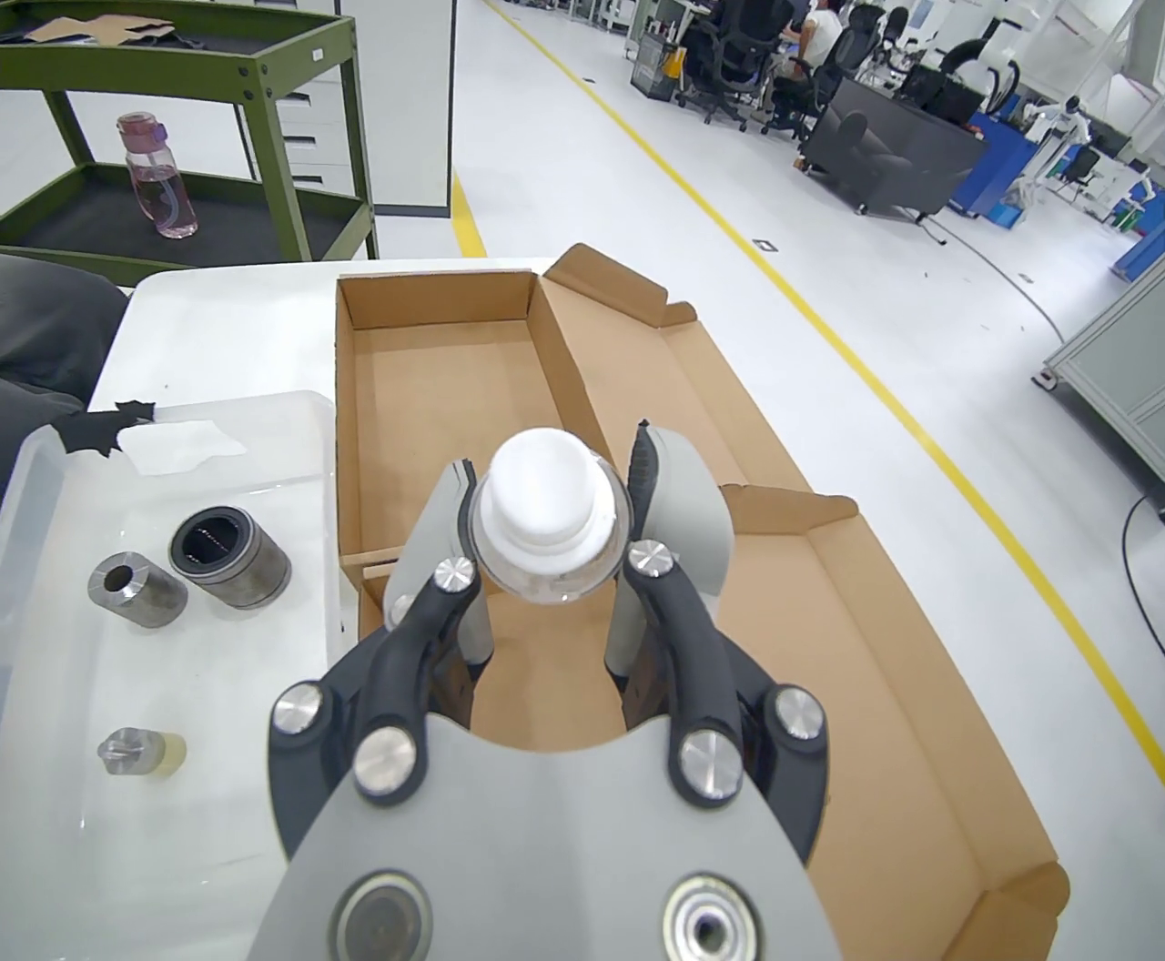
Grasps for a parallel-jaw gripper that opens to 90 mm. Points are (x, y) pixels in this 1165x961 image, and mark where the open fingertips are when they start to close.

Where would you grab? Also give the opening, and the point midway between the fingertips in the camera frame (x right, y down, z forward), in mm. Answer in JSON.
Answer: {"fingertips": [[183, 599], [277, 521]], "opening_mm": 74, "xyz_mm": [-237, 67, 296]}

